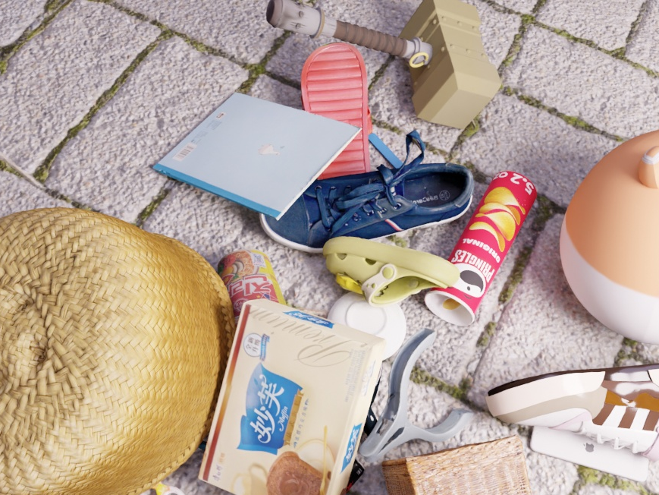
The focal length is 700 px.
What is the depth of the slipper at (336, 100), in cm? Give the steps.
Edges: (329, 44), (343, 176)
True size across the line of sight ≈ 19.4 cm
Size in the image = √((343 - 329)² + (176 - 44)²) = 133 px
Depth = focal length · true size / size in the image = 700 · 19.4 / 133 = 102.1 cm
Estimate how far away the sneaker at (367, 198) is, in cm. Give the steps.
Edges: (292, 248), (458, 164)
True size across the line of sight ≈ 24.4 cm
Size in the image = √((458 - 292)² + (248 - 164)²) = 186 px
Depth = focal length · true size / size in the image = 700 · 24.4 / 186 = 91.8 cm
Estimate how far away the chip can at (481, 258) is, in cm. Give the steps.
Edges: (520, 173), (445, 321)
True size across the line of sight ≈ 22.4 cm
Size in the image = √((520 - 445)² + (321 - 173)²) = 166 px
Depth = focal length · true size / size in the image = 700 · 22.4 / 166 = 94.5 cm
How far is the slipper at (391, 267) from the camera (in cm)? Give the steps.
Edges: (322, 252), (456, 281)
True size across the line of sight ≈ 17.4 cm
Size in the image = √((456 - 322)² + (281 - 252)²) = 137 px
Depth = focal length · true size / size in the image = 700 · 17.4 / 137 = 88.9 cm
